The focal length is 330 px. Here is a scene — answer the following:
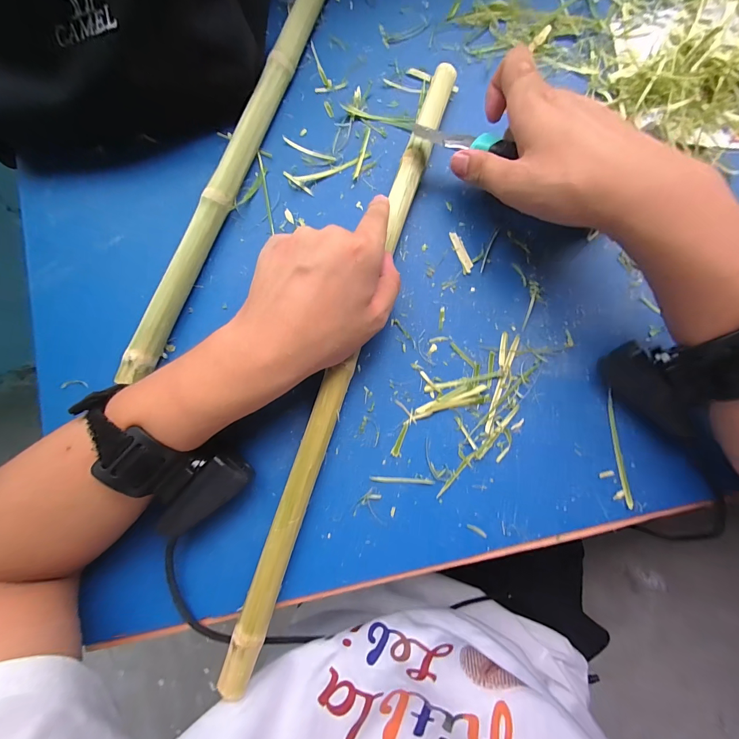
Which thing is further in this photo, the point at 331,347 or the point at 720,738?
the point at 720,738

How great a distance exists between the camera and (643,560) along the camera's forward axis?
96.2 cm

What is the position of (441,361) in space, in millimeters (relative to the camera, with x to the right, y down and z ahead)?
(58, -7, 267)

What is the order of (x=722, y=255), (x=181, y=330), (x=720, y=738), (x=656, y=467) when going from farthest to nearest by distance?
1. (x=720, y=738)
2. (x=181, y=330)
3. (x=656, y=467)
4. (x=722, y=255)

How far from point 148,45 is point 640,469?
499mm

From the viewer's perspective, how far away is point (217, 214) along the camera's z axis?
28.4 centimetres

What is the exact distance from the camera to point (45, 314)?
290 mm

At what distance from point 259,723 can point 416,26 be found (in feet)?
1.895

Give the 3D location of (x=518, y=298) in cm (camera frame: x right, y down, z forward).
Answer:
(12.3, -5.9, 27.2)

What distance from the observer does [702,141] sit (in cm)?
27.5

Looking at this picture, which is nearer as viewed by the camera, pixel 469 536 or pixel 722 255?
pixel 722 255

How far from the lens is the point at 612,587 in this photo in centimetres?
102.9

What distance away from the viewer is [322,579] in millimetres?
244

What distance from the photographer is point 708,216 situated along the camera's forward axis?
172 mm

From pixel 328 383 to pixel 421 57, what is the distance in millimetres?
324

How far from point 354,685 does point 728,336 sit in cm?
34.1

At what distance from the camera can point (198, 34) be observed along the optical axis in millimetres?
266

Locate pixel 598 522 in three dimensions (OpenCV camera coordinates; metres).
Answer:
(0.169, 0.113, 0.241)

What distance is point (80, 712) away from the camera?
0.183m

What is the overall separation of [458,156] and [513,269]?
0.098 m

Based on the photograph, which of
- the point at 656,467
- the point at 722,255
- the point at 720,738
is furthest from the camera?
the point at 720,738

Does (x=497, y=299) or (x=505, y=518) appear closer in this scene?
(x=505, y=518)

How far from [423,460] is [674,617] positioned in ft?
3.861
